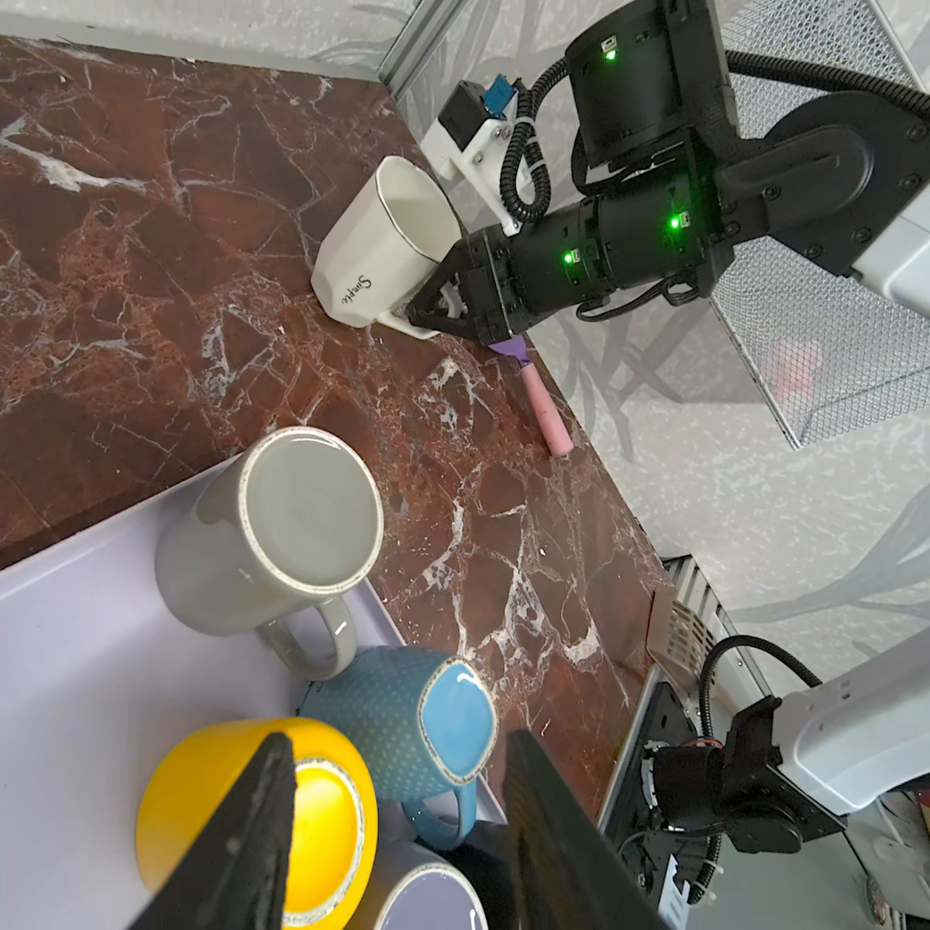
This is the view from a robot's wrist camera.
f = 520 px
### To move the upside-down yellow mug near column 191, row 796 onto the spot of the white mug near column 376, row 240 by the shortest path, which way does it go in the image, left or right?
Options: left | right
right

### Suppose the photo fades out column by column, beginning on the left. Is the upside-down yellow mug near column 191, row 796 gone before the middle of the picture?
Options: no | yes
yes

### Rejecting the object shown lower in the frame, which of the white mug near column 376, row 240 or the upside-down yellow mug near column 191, row 796 would be chosen?
Options: the upside-down yellow mug | the white mug
the white mug

